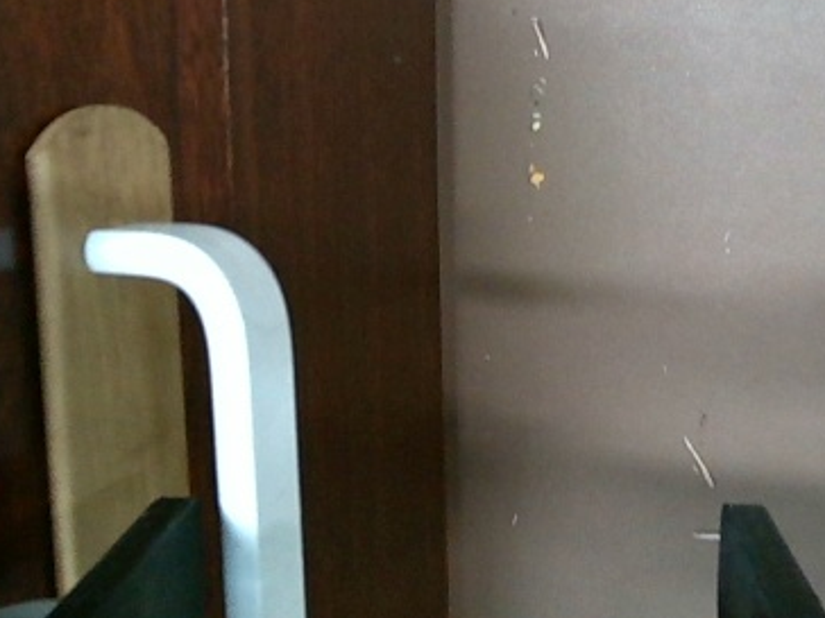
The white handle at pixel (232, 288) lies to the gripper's left.
